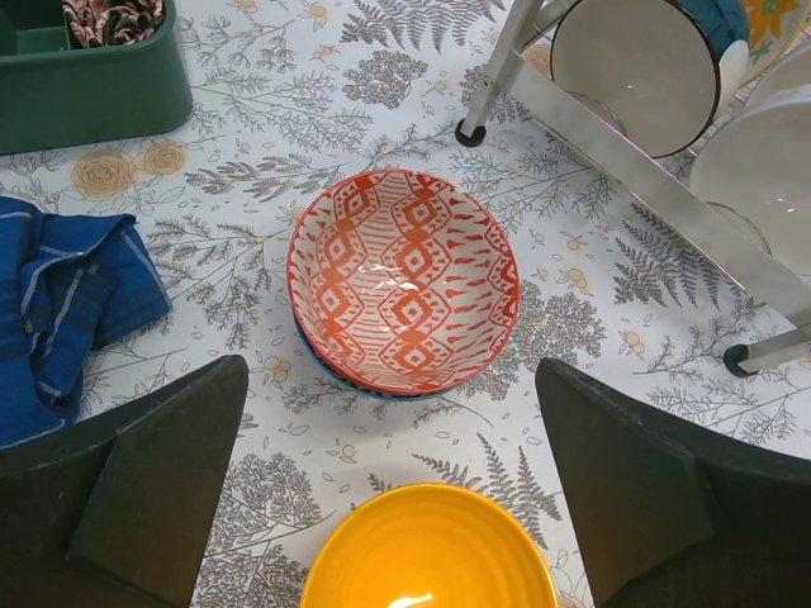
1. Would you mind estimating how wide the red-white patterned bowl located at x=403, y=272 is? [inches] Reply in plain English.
That'd be about 4.6 in.
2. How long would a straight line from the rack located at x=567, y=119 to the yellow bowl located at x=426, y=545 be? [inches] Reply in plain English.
I'd say 11.0 in.
